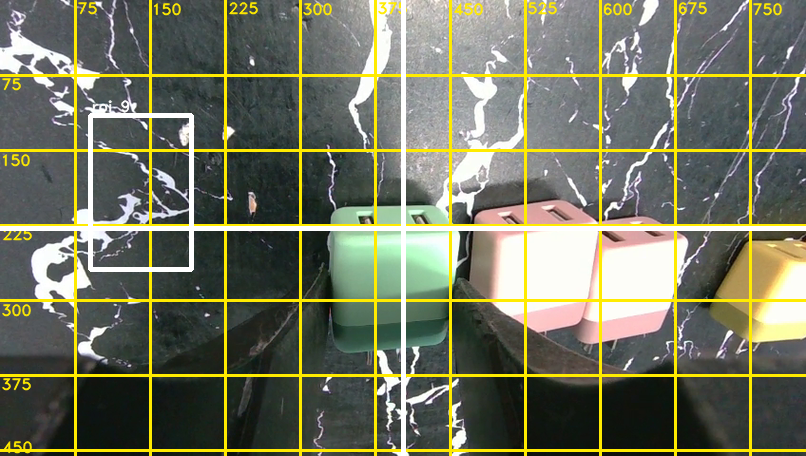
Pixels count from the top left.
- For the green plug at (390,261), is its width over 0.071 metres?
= no
